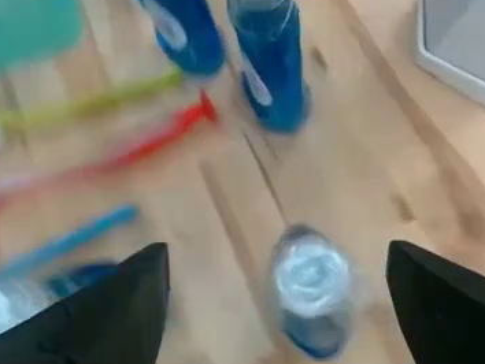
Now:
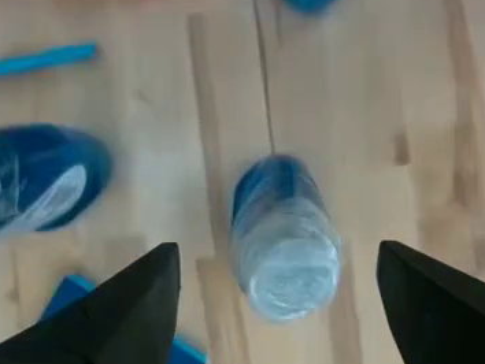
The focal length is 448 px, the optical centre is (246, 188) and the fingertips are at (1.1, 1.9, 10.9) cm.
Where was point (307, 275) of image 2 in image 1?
[317, 263]
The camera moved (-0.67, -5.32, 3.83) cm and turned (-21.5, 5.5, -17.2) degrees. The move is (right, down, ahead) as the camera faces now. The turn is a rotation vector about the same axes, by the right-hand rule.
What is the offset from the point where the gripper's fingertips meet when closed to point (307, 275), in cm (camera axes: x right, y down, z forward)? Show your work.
In image 1: (317, 263)
Lens distortion: small
Corrected for the turn = (317, 263) rotated by (21.5, -5.5, 17.2) degrees = (274, 107)
Shift in y = 107 − 275 = -168 px
Pixels from centre = 107 − 188 = -81 px
Depth = (focal length × move down − pixels from centre × move ahead) ÷ shift = (448 × (-5.32) − (-81) × 3.83) ÷ (-168) = (-2383.36 − (-310.23)) ÷ (-168) = -2073.13 ÷ (-168) = 12.3 cm
Right of the camera = (x − centre x) × depth ÷ focal length = (307 − 246) × 12.3 ÷ 448 = 1.7 cm
Down from the camera = (y − centre y) × depth ÷ focal length = (275 − 188) × 12.3 ÷ 448 = 2.4 cm
From the fingertips = (right, down, depth) − fingertips = (1.7, 2.4, 12.3) − (1.1, 1.9, 10.9) = (0.6, 0.5, 1.4) cm
Between the fingers? maybe
